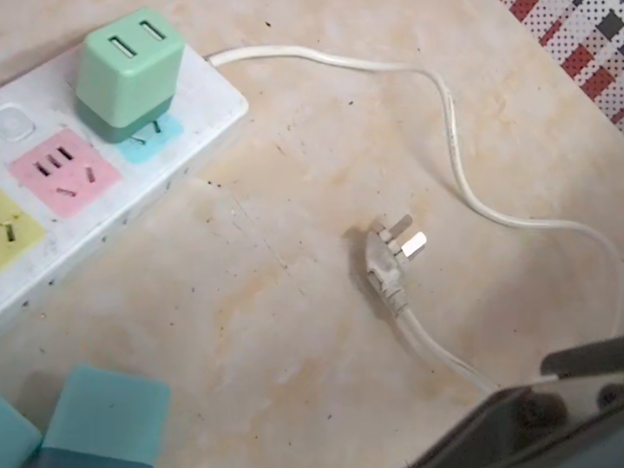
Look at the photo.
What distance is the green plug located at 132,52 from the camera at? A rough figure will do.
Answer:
25 centimeters or so.
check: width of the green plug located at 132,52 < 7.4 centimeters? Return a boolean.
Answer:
True
